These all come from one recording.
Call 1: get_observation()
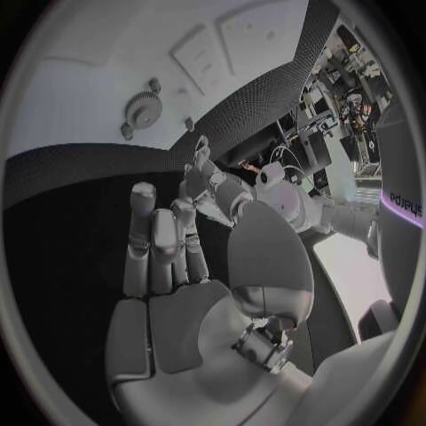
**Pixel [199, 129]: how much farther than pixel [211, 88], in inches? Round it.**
About 5 in.

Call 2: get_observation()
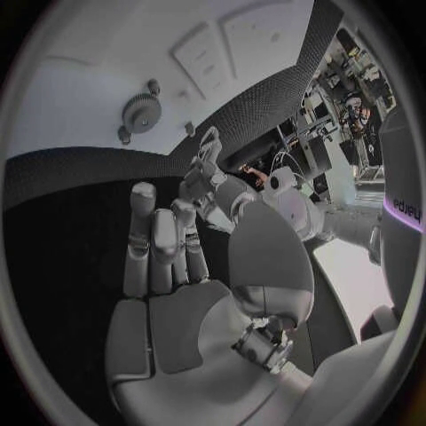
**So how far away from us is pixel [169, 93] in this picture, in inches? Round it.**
Close to 6 in.

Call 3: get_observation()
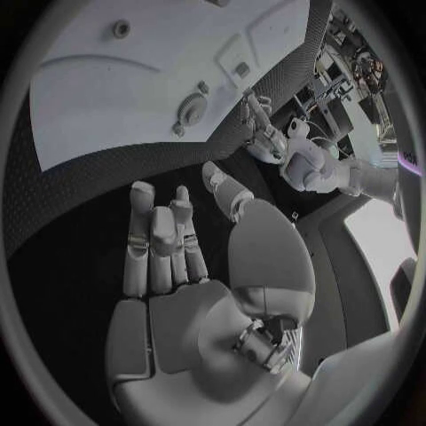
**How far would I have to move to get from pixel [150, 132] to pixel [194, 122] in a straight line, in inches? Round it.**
About 3 in apart.

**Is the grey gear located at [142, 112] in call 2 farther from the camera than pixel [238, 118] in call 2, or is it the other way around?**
Pixel [238, 118] in call 2, I'd say.

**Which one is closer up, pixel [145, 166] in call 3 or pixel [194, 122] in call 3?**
The nearer one is pixel [194, 122] in call 3.

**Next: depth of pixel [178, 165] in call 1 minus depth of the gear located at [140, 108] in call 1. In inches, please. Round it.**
Approximately 14 in.

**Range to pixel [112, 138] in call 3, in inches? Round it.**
Depth: 5 in.

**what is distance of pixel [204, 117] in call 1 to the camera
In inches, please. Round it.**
It's about 11 in away.

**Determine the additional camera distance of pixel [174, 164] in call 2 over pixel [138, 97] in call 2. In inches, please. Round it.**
Depth difference is 11 in.

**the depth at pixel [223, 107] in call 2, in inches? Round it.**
Looks like 10 in.

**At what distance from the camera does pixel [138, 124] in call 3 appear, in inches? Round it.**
I'd estimate 6 in.

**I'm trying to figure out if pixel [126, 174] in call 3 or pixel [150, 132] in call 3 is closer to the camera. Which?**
I'd say pixel [150, 132] in call 3.

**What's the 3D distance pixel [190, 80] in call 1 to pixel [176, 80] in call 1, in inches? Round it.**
Looks like 1 in.

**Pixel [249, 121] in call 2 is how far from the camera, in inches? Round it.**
It's about 15 in away.

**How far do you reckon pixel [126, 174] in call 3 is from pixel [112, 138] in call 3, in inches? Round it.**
4 in

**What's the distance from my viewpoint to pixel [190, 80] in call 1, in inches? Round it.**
The depth is 6 in.

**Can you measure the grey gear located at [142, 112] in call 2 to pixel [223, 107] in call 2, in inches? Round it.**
It's about 8 in.

